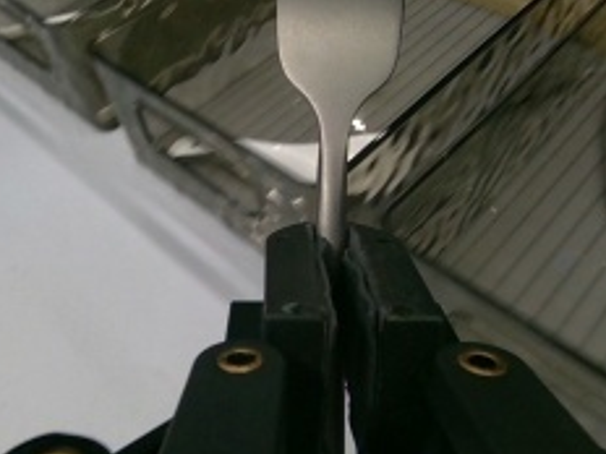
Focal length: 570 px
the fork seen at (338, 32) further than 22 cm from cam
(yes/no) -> No
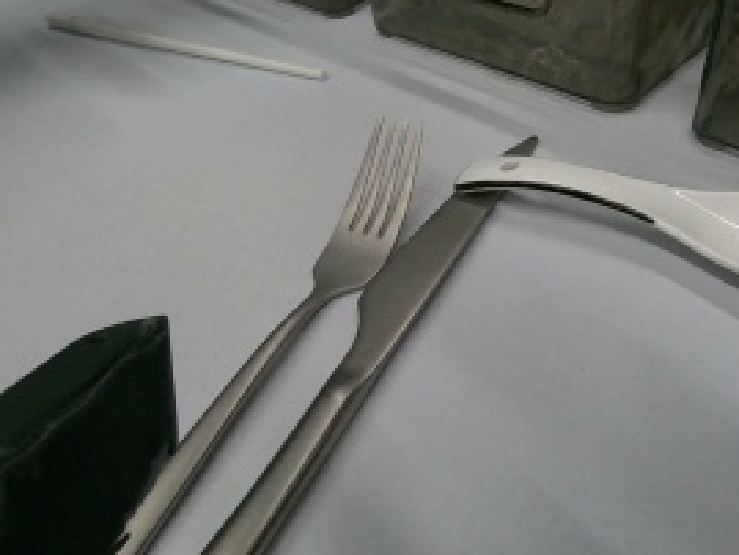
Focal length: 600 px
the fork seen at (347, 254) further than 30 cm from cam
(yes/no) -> No
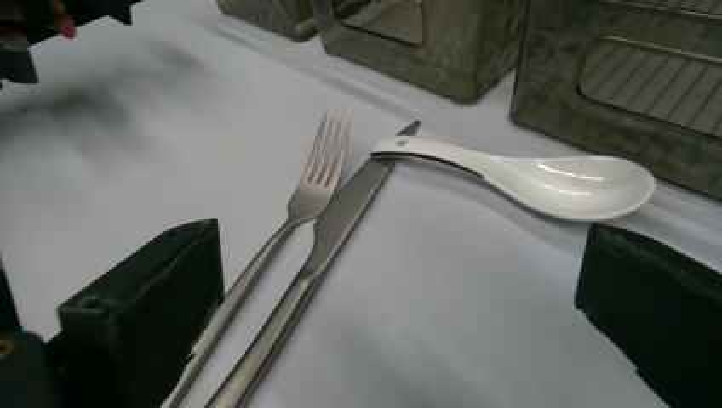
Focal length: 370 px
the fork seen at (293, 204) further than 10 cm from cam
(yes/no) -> Yes
